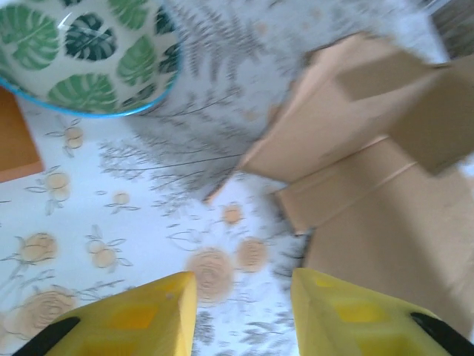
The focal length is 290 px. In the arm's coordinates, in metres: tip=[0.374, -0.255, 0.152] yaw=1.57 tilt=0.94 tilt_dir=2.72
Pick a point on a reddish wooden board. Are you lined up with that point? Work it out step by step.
Reddish wooden board: pixel (15, 141)
Going straight down, the gripper lands at: (153, 289)
Gap right in the image ≈ -0.096 m
Gap up in the image ≈ 0.084 m
Image right, in the arm's axes = (cos(yaw), sin(yaw)) = (cos(1.57), sin(1.57)) = (0.001, 1.000)
Image up, in the arm's axes = (-sin(yaw), cos(yaw)) = (-1.000, 0.001)
Move = gap right × image right + gap up × image up = -0.096 × (0.001, 1.000) + 0.084 × (-1.000, 0.001) = (-0.084, -0.096) m
Goal = tip + move = (0.374, -0.255) + (-0.084, -0.096) = (0.290, -0.351) m
Length of the move = √((-0.084)² + (-0.096)²) = 0.128 m
Lined up (within 0.02 m)? 0.128 ≥ 0.02, so no
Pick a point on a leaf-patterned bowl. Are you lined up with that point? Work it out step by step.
Leaf-patterned bowl: pixel (89, 52)
Going straight down, the gripper lands at: (153, 289)
Gap right in the image ≈ -0.069 m
Gap up in the image ≈ 0.169 m
Image right, in the arm's axes = (cos(yaw), sin(yaw)) = (cos(1.57), sin(1.57)) = (0.001, 1.000)
Image up, in the arm's axes = (-sin(yaw), cos(yaw)) = (-1.000, 0.001)
Move = gap right × image right + gap up × image up = -0.069 × (0.001, 1.000) + 0.169 × (-1.000, 0.001) = (-0.169, -0.069) m
Goal = tip + move = (0.374, -0.255) + (-0.169, -0.069) = (0.205, -0.324) m
Length of the move = √((-0.169)² + (-0.069)²) = 0.183 m
Lined up (within 0.02 m)? 0.183 ≥ 0.02, so no
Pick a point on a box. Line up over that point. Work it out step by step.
Box: pixel (370, 185)
Going straight down, the gripper lands at: (153, 289)
Gap right in the image ≈ 0.247 m
Gap up in the image ≈ 0.116 m
Image right, in the arm's axes = (cos(yaw), sin(yaw)) = (cos(1.57), sin(1.57)) = (0.001, 1.000)
Image up, in the arm's axes = (-sin(yaw), cos(yaw)) = (-1.000, 0.001)
Move = gap right × image right + gap up × image up = 0.247 × (0.001, 1.000) + 0.116 × (-1.000, 0.001) = (-0.116, 0.247) m
Goal = tip + move = (0.374, -0.255) + (-0.116, 0.247) = (0.258, -0.008) m
Length of the move = √((-0.116)² + 0.247²) = 0.273 m
Lined up before the move (within 0.02 m)? 0.273 ≥ 0.02, so no
